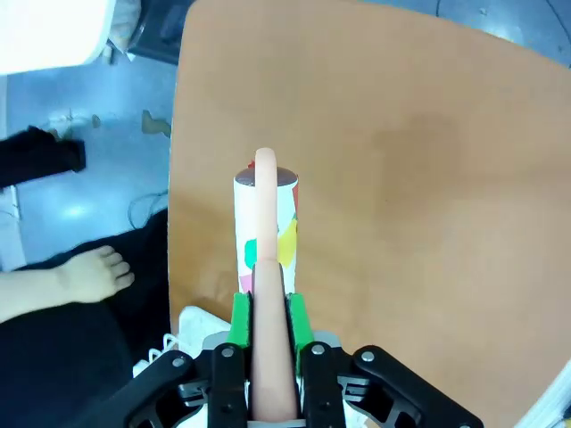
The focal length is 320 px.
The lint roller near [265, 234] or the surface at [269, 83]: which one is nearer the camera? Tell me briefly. The lint roller near [265, 234].
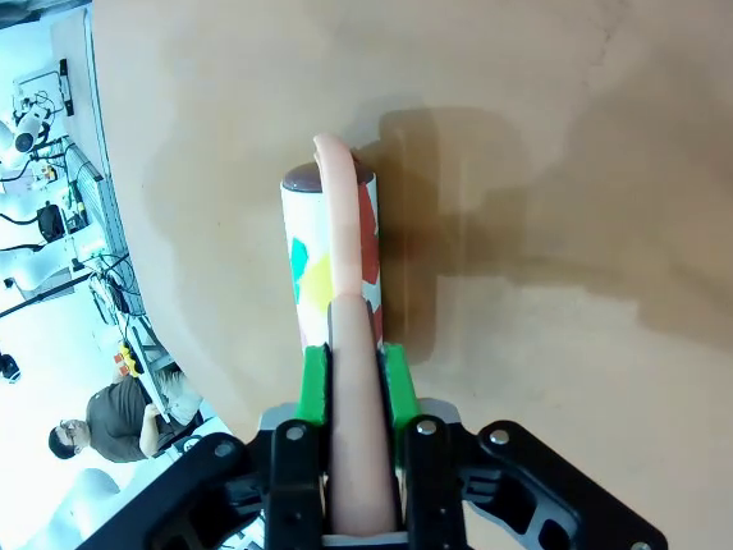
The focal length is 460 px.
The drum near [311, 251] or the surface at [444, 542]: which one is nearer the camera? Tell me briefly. The surface at [444, 542].
